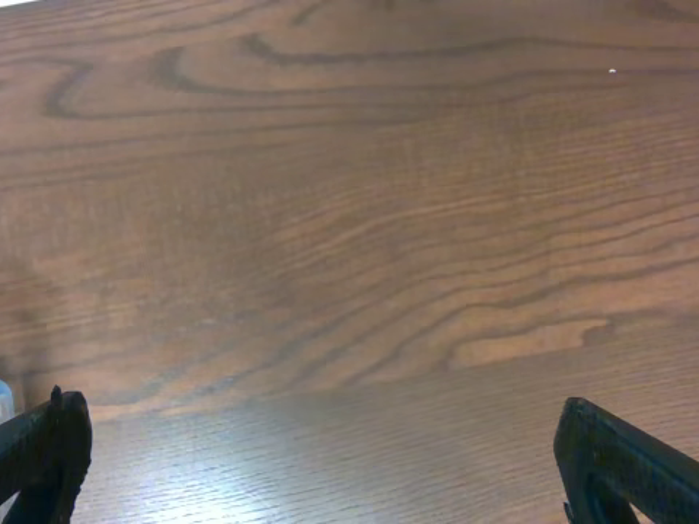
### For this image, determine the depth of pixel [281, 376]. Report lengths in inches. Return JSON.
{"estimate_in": 13.9}

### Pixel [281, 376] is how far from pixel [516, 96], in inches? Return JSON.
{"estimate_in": 11.1}

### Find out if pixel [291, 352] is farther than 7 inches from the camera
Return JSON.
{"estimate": true}

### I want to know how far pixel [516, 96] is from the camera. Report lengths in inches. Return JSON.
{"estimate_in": 14.7}

